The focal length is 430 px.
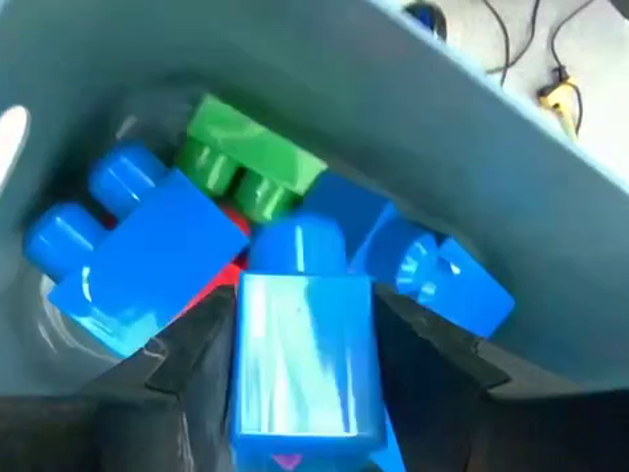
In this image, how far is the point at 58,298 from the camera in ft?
0.450

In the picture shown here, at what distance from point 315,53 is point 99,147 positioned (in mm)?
103

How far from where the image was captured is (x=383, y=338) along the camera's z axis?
95 millimetres

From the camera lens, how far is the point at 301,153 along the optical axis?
0.192 m

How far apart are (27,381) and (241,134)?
0.451 feet

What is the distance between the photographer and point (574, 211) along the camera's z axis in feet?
0.564

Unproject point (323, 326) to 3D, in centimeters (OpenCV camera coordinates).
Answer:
(0.2, 1.9, 9.2)

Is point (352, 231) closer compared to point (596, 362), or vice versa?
point (352, 231)

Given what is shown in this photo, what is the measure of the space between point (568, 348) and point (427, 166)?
129mm

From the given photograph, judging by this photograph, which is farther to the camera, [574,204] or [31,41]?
[574,204]

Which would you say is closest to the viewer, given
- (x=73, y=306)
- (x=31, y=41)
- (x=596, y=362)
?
(x=31, y=41)

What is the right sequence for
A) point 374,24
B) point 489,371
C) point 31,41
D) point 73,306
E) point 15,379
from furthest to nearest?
point 15,379, point 73,306, point 374,24, point 31,41, point 489,371

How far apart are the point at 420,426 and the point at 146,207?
10.9cm

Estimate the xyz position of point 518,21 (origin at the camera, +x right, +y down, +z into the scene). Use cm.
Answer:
(11.8, -12.4, 26.1)

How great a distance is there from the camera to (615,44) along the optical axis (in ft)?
0.947

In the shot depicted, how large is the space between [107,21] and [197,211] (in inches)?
2.57

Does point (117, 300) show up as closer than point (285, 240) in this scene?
No

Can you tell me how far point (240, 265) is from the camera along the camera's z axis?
18.0 centimetres

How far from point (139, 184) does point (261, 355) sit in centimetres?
8.8

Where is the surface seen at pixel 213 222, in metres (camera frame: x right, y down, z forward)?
(-0.037, -0.005, 0.153)

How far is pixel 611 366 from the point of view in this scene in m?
0.218

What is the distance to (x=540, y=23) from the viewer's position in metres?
0.267

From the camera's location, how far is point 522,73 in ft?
0.878
